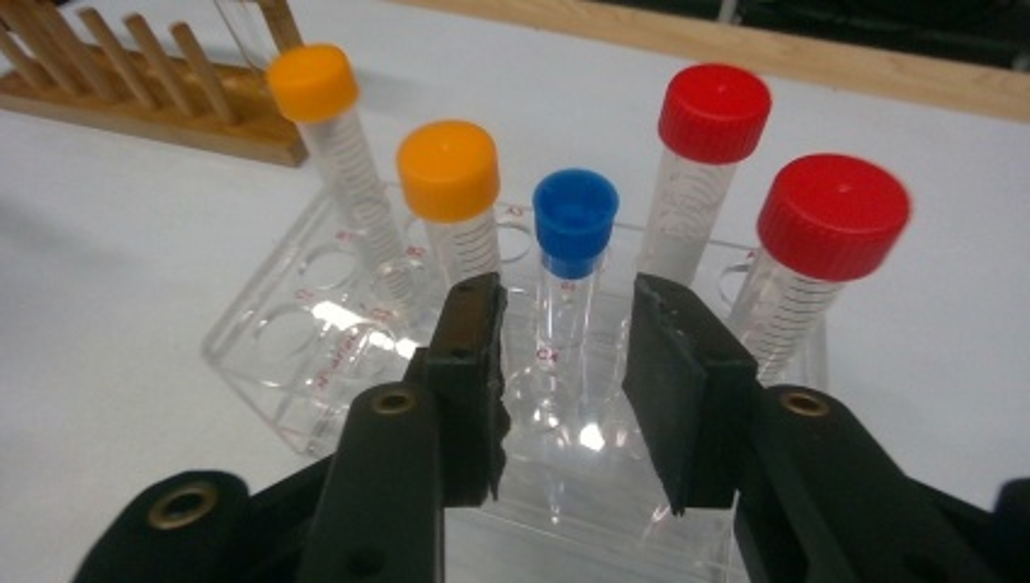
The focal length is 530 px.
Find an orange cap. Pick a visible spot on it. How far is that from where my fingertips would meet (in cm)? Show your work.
Where the fingertips would meet: at (556, 321), depth ≈ 11.2 cm
Orange cap: at (448, 151), depth ≈ 10.7 cm
Forward = object depth − fingertip depth = 10.7 − 11.2 = -0.5 cm
Right of the fingertips ≈ -2.2 cm
Down from the fingertips ≈ -3.5 cm
Distance = √(forward² + right² + down²) = √((-0.5)² + (-2.2)² + (-3.5)²) = 4.2 cm
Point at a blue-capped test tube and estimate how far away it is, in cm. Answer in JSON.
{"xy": [574, 197], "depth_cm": 10.2}
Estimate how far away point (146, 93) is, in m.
0.306
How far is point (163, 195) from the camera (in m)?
0.291
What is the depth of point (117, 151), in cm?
31.8
